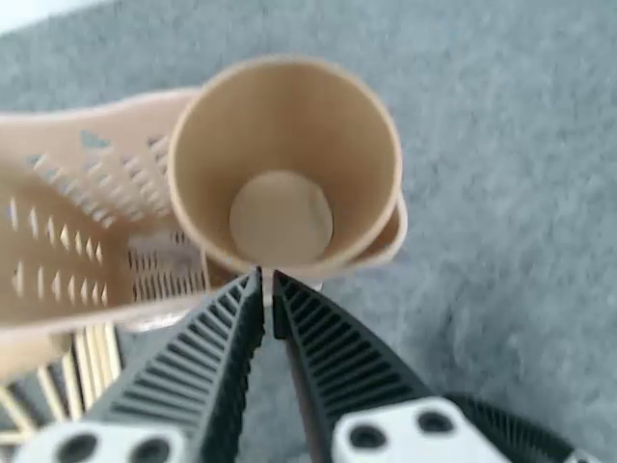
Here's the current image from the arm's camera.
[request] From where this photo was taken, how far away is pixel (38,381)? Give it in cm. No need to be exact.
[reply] 28 cm.
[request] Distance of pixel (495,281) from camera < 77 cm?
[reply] yes
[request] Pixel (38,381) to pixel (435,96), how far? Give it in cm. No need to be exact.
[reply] roughly 36 cm
